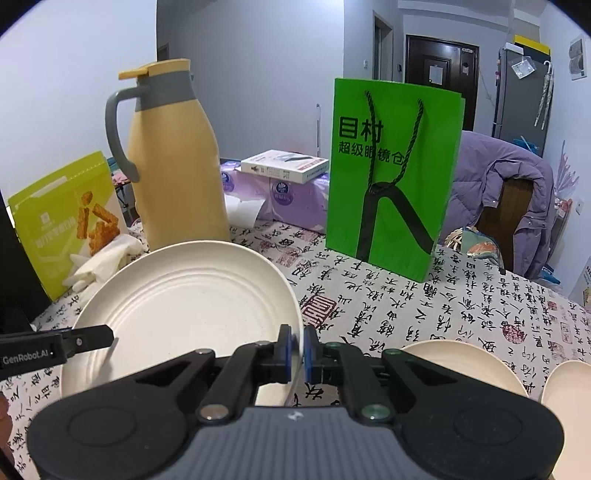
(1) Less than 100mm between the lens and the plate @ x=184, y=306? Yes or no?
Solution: No
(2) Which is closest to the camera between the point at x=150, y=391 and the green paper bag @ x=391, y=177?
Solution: It looks like the point at x=150, y=391 is nearer.
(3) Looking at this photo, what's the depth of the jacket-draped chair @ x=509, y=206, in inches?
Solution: The jacket-draped chair @ x=509, y=206 sits about 29.5in away.
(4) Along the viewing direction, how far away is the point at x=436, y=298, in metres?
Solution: About 0.362m from the camera.
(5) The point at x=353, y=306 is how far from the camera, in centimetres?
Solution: About 35.4cm from the camera.
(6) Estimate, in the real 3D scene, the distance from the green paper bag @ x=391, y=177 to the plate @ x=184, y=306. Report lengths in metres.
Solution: That's roughly 0.298m.
